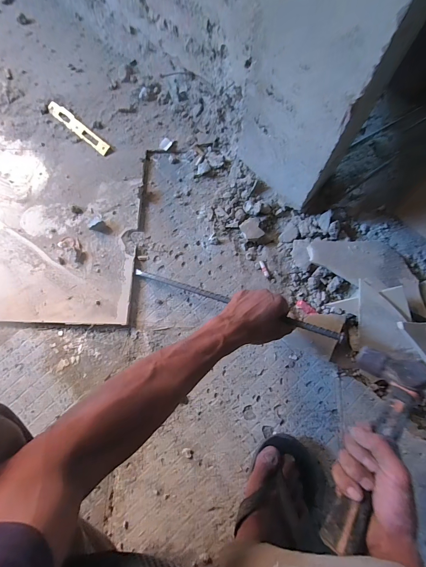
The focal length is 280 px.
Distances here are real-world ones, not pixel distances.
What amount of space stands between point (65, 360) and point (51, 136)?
1.649ft

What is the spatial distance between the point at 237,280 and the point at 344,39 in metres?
0.380

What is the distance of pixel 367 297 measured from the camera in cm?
49.7

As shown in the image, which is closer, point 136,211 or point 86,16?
point 136,211

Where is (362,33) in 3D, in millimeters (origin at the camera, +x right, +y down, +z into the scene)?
(153, -256, 291)

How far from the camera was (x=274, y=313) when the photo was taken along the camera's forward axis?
42.7 centimetres

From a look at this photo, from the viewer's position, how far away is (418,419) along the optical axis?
1.698 feet

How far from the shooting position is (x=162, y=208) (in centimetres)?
61.3

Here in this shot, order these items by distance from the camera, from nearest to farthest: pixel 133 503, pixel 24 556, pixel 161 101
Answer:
pixel 24 556
pixel 133 503
pixel 161 101

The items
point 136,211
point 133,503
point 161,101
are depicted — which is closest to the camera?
point 133,503

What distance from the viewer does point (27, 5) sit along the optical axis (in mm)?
754

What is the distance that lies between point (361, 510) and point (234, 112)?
0.657 m

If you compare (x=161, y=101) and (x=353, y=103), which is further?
(x=161, y=101)

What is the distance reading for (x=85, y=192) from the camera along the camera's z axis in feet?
2.020

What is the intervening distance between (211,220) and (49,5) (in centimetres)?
75.9

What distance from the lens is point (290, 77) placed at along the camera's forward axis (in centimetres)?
39.0

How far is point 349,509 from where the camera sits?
316mm

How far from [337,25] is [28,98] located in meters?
0.699

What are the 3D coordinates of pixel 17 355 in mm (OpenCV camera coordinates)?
(-376, 138, 546)

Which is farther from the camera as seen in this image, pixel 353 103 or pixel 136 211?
pixel 136 211

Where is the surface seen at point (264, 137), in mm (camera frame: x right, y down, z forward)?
(94, -264, 513)

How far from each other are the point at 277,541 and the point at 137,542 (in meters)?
0.228

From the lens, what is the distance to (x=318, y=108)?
0.390 m
